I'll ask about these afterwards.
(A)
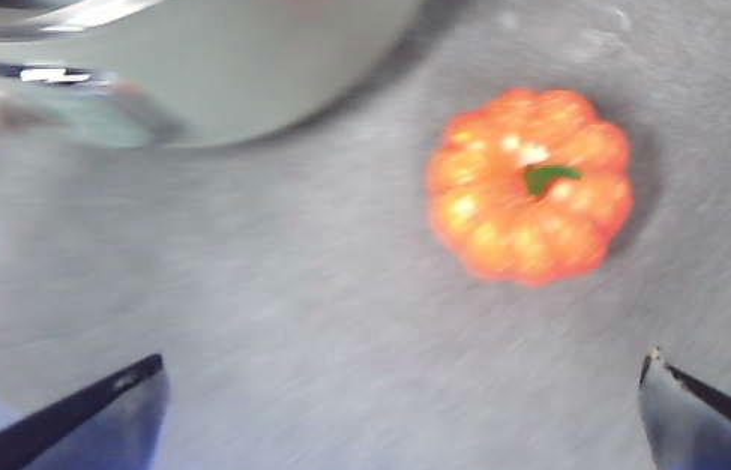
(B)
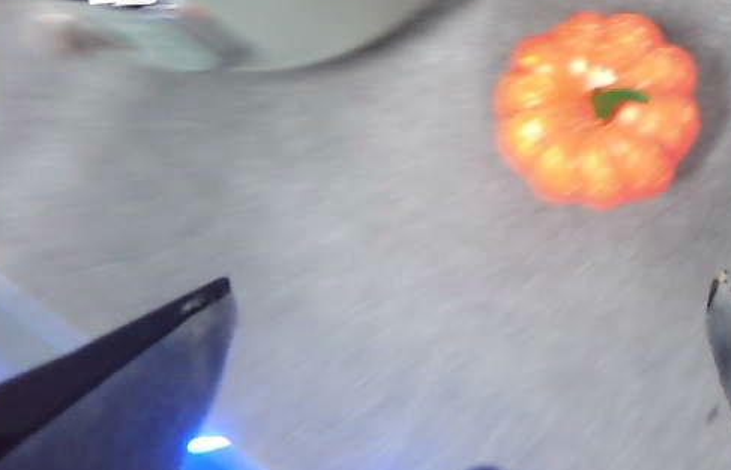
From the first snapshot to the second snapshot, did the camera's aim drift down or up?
down
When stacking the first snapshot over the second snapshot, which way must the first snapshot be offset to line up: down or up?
up
